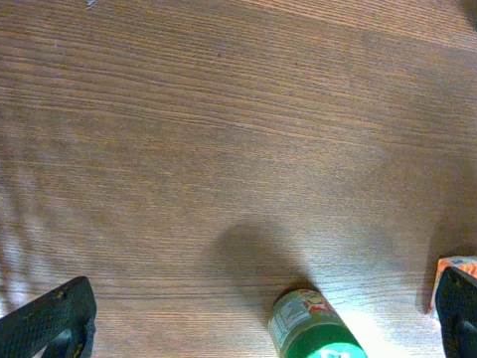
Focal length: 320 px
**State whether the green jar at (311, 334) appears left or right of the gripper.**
Right, that's it.

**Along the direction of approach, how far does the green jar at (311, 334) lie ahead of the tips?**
About 10.6 centimetres.

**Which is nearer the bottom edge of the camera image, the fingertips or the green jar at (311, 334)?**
The green jar at (311, 334) is closer to the bottom edge than the fingertips.

